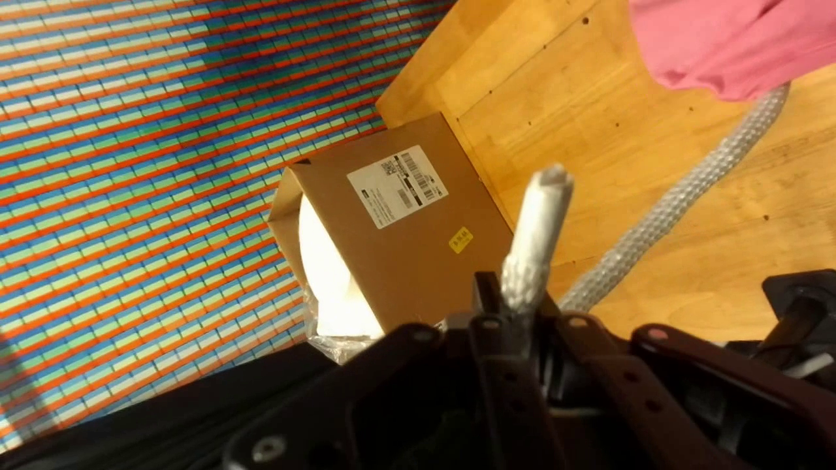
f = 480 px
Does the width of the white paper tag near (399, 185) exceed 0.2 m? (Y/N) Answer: N
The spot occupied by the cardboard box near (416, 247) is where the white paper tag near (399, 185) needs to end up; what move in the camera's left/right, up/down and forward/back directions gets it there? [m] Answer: right: 0.03, then down: 0.10, then back: 0.02
